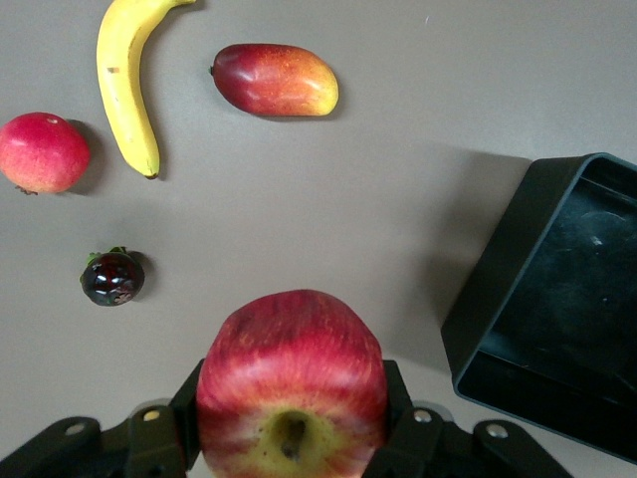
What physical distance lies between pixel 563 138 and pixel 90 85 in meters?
0.51

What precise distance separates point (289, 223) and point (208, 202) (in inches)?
3.67

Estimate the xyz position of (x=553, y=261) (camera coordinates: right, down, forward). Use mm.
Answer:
(260, 20, 428)

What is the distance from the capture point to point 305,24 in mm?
388

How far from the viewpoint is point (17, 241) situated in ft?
1.48

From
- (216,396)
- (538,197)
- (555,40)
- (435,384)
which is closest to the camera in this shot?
(216,396)

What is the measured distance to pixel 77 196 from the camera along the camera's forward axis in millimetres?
437

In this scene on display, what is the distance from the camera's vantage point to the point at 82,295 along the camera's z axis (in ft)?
1.52

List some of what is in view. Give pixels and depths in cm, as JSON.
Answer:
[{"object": "apple", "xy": [291, 382], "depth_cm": 11.2}]

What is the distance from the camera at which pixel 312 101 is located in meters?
0.36

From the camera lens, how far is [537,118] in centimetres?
39.8

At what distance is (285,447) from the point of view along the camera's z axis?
0.12 meters

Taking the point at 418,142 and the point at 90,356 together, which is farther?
the point at 90,356

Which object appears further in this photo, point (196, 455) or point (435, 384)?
point (435, 384)

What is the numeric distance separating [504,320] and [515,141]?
7.93 inches

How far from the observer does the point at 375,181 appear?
41.9 cm

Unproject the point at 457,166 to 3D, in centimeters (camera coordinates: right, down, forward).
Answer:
(14.5, -8.2, 41.2)

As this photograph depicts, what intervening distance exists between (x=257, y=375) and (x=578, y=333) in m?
0.47
